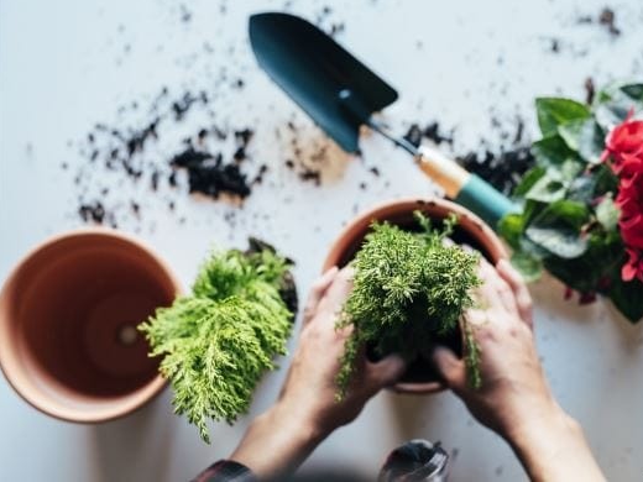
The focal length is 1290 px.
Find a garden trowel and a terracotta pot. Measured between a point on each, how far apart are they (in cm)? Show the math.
Garden trowel: pixel (355, 101), depth ~ 115.3 cm
Terracotta pot: pixel (404, 218), depth ~ 106.6 cm
Gap in the image plane ~ 11.2 cm
Depth gap = 115.3 - 106.6 = 8.7 cm
Total distance = sqrt(gap in the image plane**2 + depth gap**2) = sqrt(11.2**2 + 8.7**2) = 14.2 cm
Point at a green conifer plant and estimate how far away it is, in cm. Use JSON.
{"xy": [225, 334], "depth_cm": 96.9}
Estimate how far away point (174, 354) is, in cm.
98.3
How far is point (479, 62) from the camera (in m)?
1.176
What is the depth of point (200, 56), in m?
1.183
